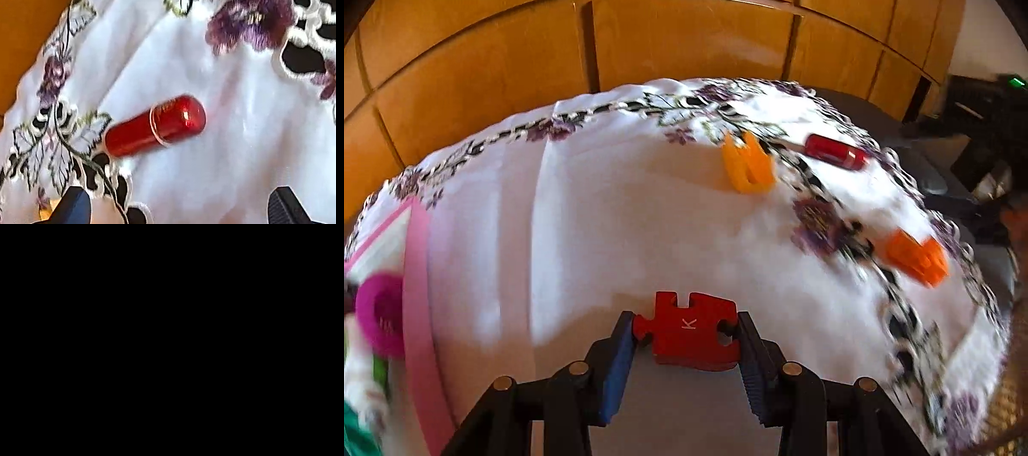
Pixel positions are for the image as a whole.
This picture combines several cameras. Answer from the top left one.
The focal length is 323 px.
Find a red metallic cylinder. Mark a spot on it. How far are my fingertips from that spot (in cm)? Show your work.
Where the fingertips would meet: at (180, 193), depth ≈ 12.9 cm
Red metallic cylinder: at (157, 125), depth ≈ 18.7 cm
Forward = object depth − fingertip depth = 18.7 − 12.9 = 5.8 cm
Right of the fingertips ≈ -1.4 cm
Down from the fingertips ≈ -2.4 cm
Total distance = √(forward² + right² + down²) = √(5.8² + (-1.4)² + (-2.4)²) = 6.4 cm
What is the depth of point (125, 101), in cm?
24.2
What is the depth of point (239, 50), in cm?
19.3
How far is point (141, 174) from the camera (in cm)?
21.5
